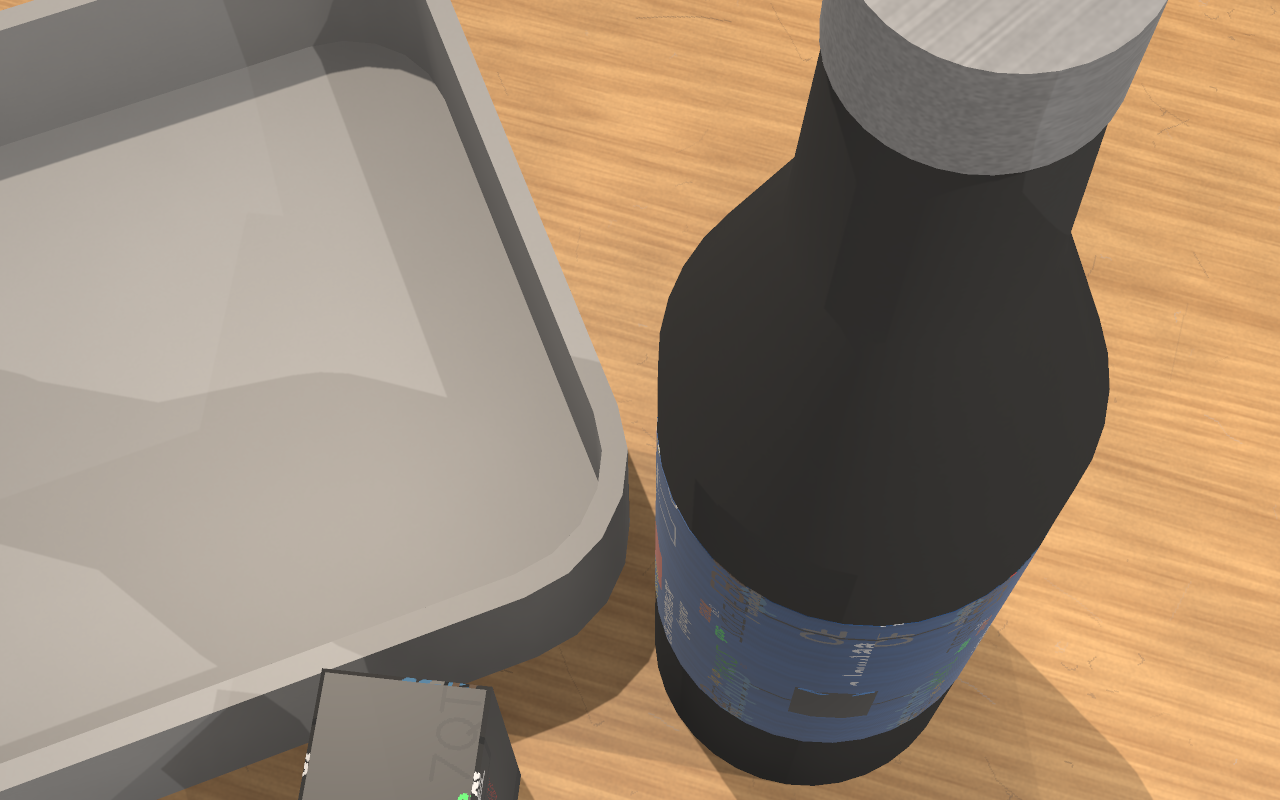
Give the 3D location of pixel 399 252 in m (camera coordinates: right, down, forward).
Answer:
(-0.053, -0.032, 0.404)

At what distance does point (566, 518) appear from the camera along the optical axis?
1.247ft

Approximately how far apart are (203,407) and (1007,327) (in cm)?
22.9

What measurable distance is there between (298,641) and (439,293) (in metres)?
0.081

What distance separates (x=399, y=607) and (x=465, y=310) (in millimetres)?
67

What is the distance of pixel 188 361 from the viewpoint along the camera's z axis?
394mm

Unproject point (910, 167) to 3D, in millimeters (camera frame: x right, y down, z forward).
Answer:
(25, -22, 173)

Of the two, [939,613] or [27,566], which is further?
[27,566]

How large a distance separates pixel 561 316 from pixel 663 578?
0.068 metres

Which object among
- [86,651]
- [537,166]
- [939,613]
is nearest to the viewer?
[939,613]

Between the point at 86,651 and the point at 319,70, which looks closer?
the point at 86,651

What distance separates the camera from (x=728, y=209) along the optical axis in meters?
0.411

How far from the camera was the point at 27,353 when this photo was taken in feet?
1.295

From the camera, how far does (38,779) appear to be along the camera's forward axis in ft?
1.057

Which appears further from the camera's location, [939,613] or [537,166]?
[537,166]

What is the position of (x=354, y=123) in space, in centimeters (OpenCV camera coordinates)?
(-6.4, -6.2, 41.6)

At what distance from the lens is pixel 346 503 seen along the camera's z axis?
0.381 meters

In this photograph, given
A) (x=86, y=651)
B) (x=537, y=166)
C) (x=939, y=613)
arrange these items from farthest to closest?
(x=537, y=166), (x=86, y=651), (x=939, y=613)

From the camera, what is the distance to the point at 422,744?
0.956 ft

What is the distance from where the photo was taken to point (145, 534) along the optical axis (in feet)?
1.244

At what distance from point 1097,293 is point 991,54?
0.257 meters

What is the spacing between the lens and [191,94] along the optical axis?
419mm

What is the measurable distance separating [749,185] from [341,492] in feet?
0.373
